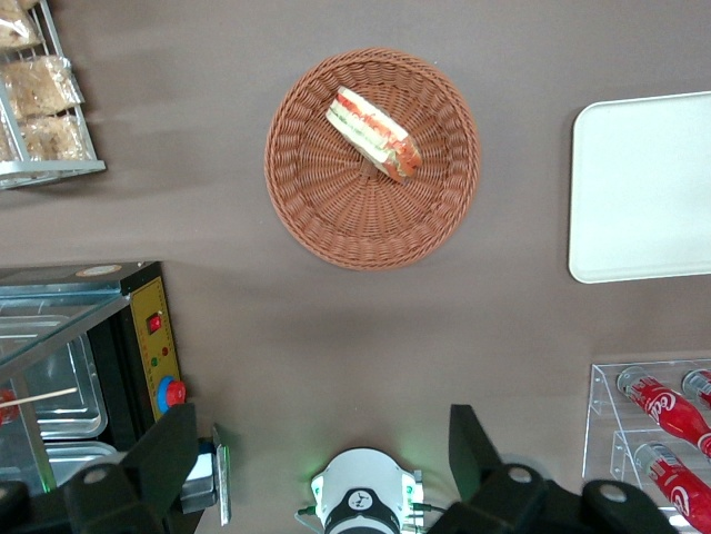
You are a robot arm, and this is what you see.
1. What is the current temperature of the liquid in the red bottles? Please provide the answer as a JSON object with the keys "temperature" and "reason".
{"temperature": null, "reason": "The temperature of the liquid cannot be determined from a photo."}
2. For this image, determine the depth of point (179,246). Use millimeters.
683
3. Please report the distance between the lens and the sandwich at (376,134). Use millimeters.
519
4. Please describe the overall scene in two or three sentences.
The photo looks down on a grey-brown surface with a round wicker basket holding a wrapped sandwich and a white rectangular tray to its right. A rack of wrapped food items stands at the upper left, a black and yellow appliance with a glass front is at the left, and red Coca-Cola bottles lie in a clear container at the lower right. Parts of a white and black robotic device are visible along the bottom edge.
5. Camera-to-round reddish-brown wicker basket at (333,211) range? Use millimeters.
646
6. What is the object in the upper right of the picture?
A white rectangular tray.
